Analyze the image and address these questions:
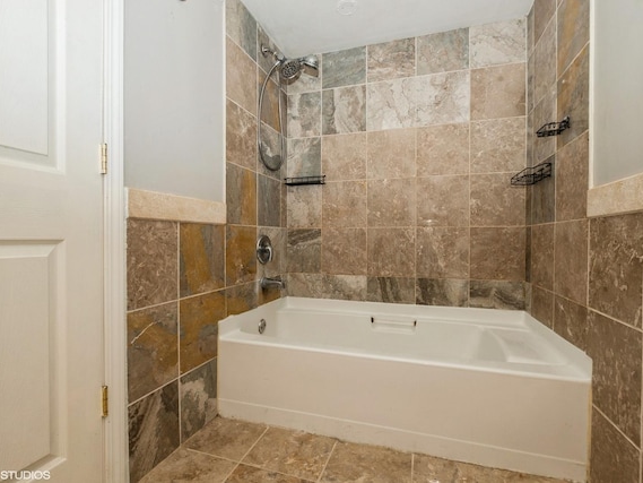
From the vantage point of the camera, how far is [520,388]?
3.70 feet

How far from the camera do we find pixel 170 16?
123 centimetres

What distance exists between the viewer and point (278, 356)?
1.41 meters

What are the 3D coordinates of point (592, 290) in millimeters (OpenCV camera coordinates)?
(993, 178, 1083)

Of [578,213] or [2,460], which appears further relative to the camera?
[578,213]

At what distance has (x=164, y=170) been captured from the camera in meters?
1.21

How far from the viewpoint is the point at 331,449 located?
1265mm

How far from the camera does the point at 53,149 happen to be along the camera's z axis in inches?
34.1

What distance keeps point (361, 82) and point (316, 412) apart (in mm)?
2060

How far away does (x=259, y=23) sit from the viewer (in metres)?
1.87

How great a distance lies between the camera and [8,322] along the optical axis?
0.77 metres

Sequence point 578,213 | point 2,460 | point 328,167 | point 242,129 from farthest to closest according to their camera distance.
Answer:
point 328,167 > point 242,129 > point 578,213 > point 2,460

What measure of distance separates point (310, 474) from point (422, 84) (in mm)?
2220

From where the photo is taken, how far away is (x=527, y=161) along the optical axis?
5.84 feet

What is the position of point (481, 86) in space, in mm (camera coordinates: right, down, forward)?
(1006, -970, 1853)

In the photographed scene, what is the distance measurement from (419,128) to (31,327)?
2.10 meters

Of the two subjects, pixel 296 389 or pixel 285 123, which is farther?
pixel 285 123

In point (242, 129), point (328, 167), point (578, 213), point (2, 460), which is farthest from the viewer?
point (328, 167)

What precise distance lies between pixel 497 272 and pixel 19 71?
2271 mm

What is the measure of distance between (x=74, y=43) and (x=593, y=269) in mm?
1890

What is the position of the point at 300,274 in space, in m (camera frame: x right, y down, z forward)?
(-0.16, 0.25, 2.24)

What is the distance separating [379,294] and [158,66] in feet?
5.72

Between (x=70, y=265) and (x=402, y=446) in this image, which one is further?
(x=402, y=446)
